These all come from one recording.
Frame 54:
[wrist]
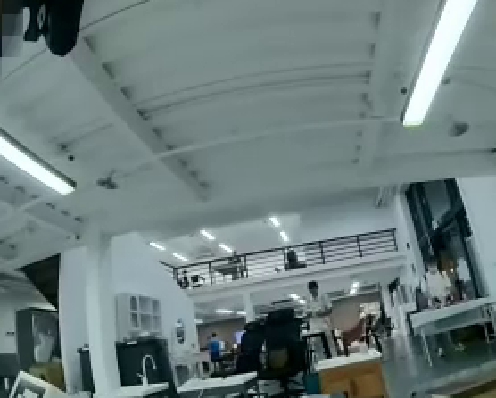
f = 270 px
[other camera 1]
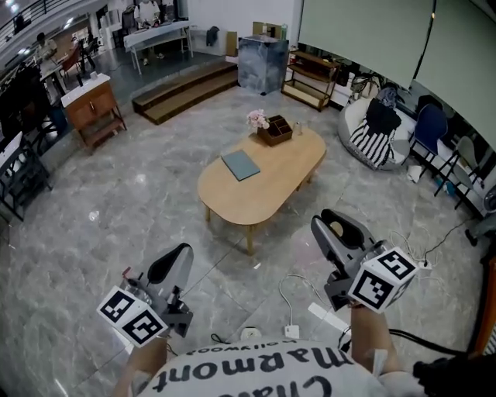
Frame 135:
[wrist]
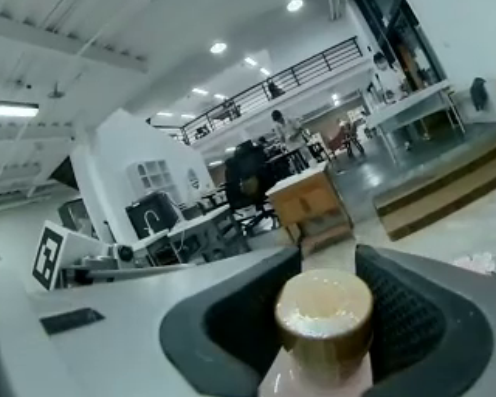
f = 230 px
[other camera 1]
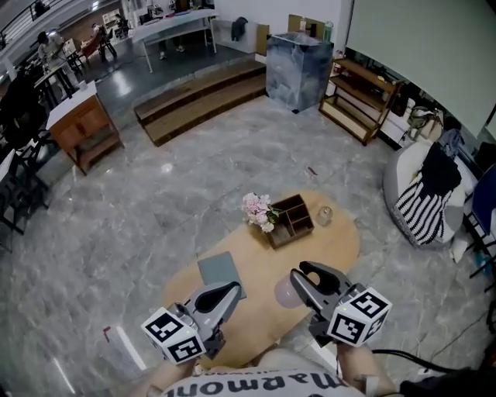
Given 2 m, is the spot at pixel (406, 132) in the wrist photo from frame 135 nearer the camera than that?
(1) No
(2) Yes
1
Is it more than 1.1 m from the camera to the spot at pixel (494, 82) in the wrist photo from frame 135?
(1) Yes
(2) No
1
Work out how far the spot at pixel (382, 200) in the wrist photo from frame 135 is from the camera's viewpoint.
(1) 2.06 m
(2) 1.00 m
1
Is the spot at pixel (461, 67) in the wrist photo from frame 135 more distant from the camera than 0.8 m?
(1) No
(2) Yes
2
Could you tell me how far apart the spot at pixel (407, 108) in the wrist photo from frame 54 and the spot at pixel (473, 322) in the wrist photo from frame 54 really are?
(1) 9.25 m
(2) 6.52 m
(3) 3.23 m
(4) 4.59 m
3
